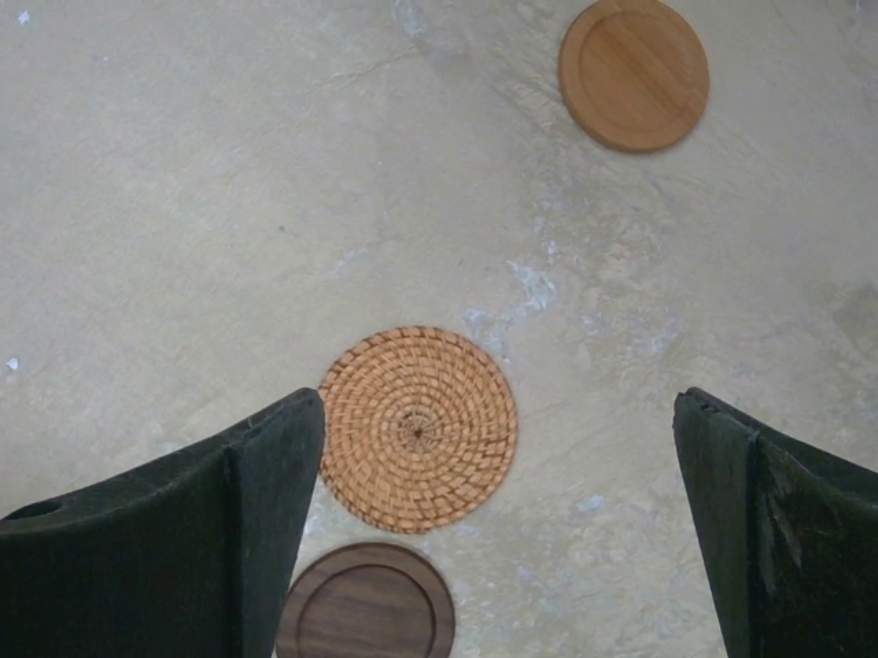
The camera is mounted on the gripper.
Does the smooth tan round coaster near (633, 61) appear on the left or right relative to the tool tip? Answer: For the smooth tan round coaster near (633, 61), it's right.
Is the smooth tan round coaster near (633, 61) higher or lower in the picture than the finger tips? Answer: The smooth tan round coaster near (633, 61) is higher in the picture.
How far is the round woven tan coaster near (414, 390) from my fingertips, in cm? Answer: Around 16.8 centimeters, I'd say.
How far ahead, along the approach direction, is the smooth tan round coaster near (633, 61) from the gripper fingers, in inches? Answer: 9.9 inches ahead.
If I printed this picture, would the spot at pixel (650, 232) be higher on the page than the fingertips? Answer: Yes.
